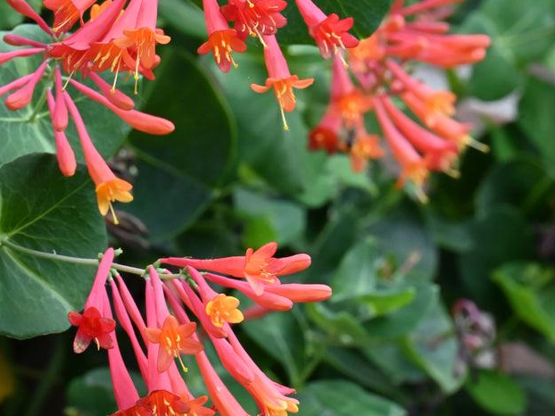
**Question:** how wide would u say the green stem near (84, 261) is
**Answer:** 0.2 cm

